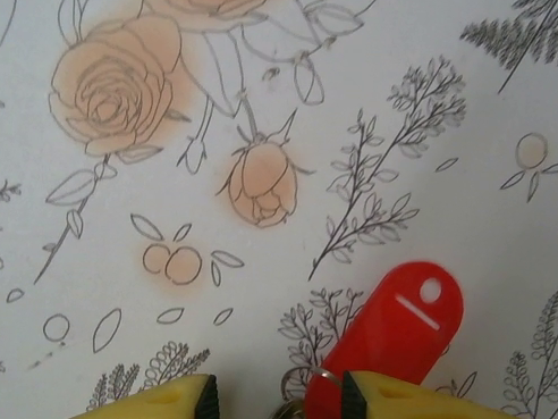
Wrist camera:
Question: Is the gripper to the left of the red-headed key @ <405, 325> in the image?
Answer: yep

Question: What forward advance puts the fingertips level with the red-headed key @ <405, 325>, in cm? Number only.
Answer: 1.3

